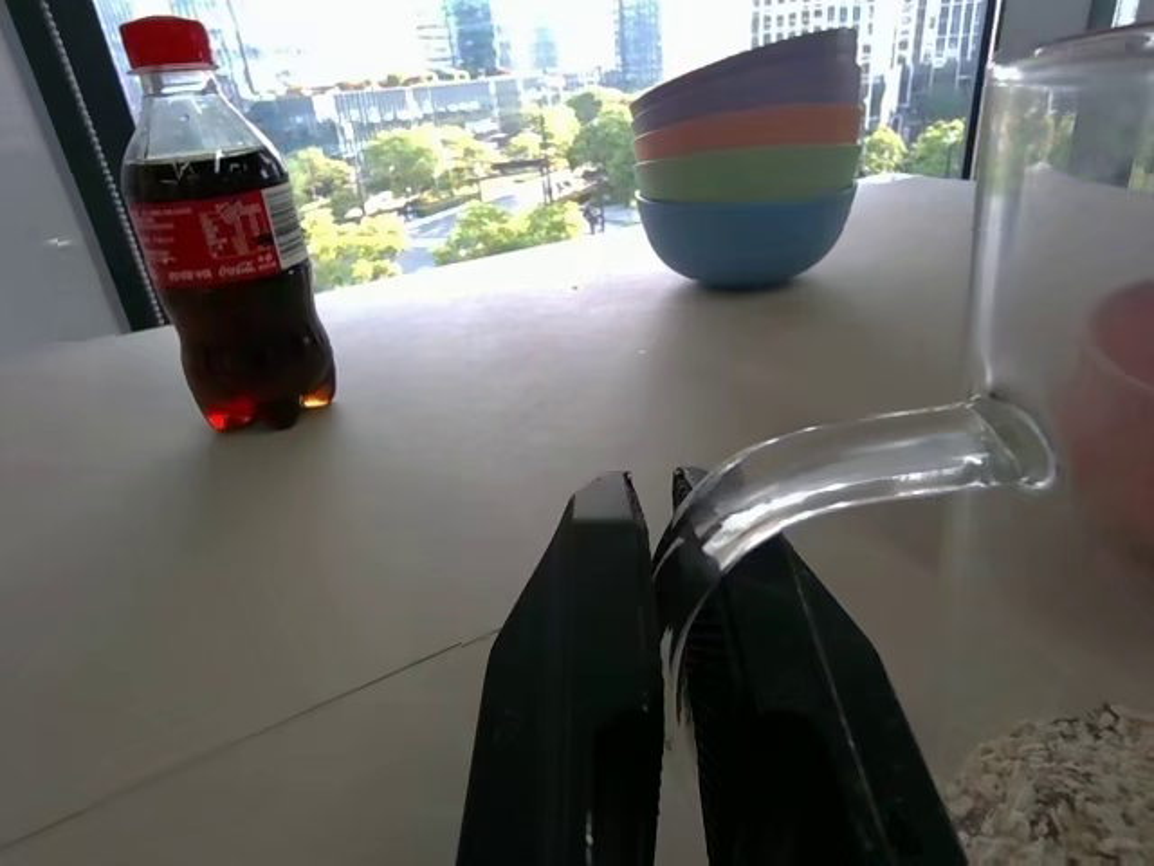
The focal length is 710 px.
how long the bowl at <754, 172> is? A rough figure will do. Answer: approximately 12 cm
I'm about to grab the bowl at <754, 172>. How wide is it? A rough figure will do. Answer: approximately 3 cm
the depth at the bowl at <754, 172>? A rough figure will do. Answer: approximately 37 cm
